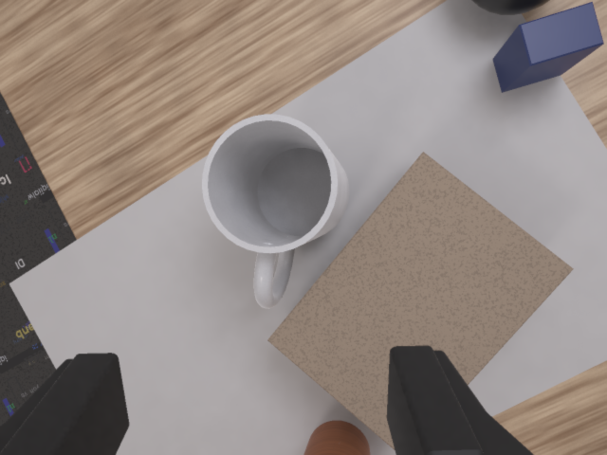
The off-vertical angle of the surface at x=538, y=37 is 90 degrees.
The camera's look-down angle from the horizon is 81 degrees.
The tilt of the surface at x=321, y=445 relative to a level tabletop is 89 degrees.
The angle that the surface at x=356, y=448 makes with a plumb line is 1 degree.
